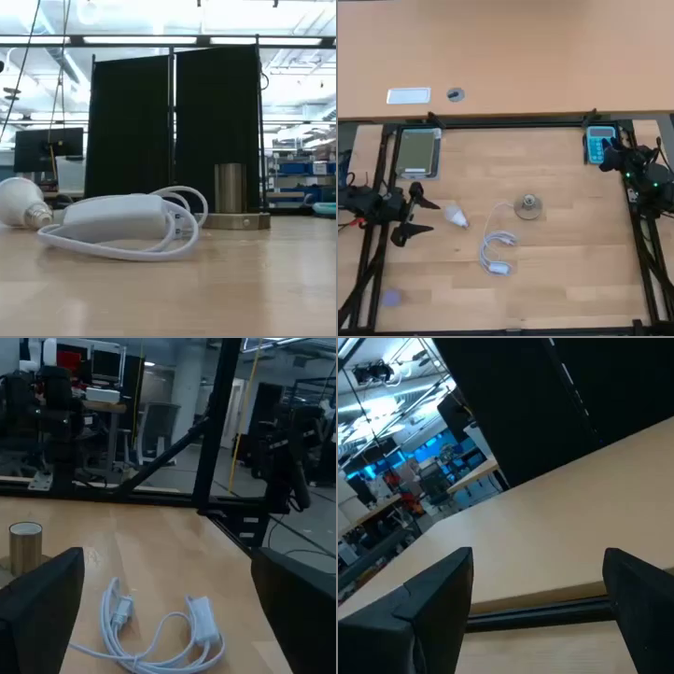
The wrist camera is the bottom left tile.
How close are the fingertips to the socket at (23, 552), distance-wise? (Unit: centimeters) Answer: ~33.9 cm.
